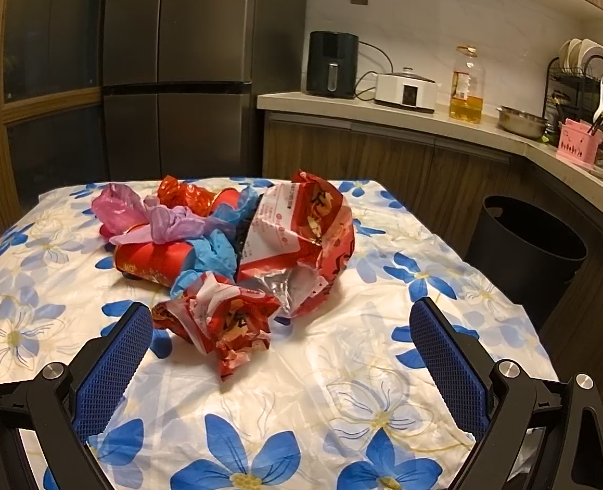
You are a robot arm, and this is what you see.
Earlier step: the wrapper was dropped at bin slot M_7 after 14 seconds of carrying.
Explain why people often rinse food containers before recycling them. Rinsing removes food residue that could cause smells, attract pests or contaminate other recyclables.
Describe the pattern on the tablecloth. Blue flowers on white
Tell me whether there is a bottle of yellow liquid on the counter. Yes, there is
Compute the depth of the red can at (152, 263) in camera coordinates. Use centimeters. I'd say 31.2 cm.
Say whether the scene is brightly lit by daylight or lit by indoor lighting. Indoor lighting
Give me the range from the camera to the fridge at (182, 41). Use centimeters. It's 88.5 cm away.
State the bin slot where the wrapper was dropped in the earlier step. The wrapper was dropped at bin slot M_7.
